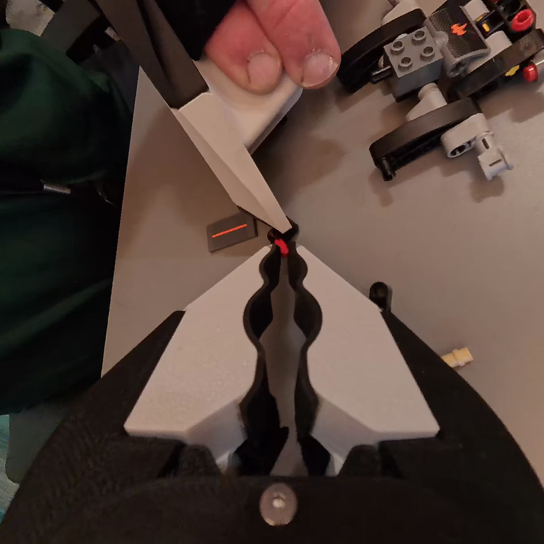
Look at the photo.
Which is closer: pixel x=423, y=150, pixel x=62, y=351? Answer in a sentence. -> That's pixel x=423, y=150.
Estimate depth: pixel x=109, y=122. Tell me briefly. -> Maybe 29.2 cm.
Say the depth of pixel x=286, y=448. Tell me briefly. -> Maybe 14.6 cm.
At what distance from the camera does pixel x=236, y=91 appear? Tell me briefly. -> Somewhere near 12.7 cm.
